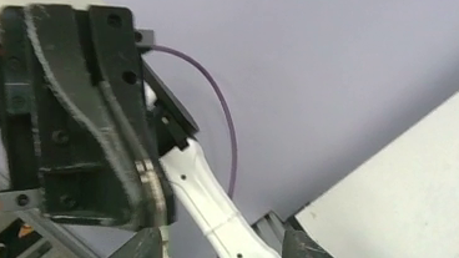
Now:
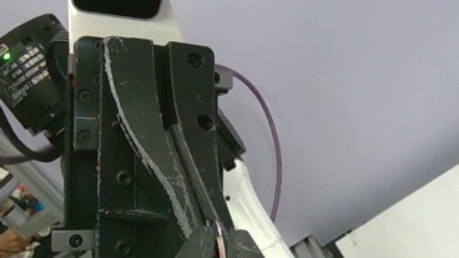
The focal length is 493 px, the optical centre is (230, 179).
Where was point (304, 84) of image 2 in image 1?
[253, 62]
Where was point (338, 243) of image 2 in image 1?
[298, 216]
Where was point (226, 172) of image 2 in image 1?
[179, 151]
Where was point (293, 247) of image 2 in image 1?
[255, 224]
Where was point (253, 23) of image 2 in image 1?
[197, 3]
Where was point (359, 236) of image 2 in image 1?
[317, 207]
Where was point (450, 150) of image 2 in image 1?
[399, 118]
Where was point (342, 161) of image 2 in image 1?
[295, 136]
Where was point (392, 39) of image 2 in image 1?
[334, 12]
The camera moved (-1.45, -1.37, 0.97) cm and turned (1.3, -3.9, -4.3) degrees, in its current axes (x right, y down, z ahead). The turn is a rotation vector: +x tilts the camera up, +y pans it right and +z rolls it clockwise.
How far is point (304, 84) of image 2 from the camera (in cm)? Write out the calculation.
Same point in image 1: (253, 62)
Lens distortion: small
Without the rotation = (253, 62) rotated by (-1.3, 3.9, 4.3) degrees = (295, 76)
Shift in x = 295 - 304 = -9 px, too small to triangulate
Estimated depth: about 78.2 cm
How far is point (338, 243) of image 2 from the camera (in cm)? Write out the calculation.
Same point in image 1: (298, 216)
Lens distortion: small
Without the rotation = (298, 216) rotated by (-1.3, 3.9, 4.3) degrees = (329, 234)
Shift in x = 329 - 338 = -9 px, too small to triangulate
Estimated depth: about 85.8 cm
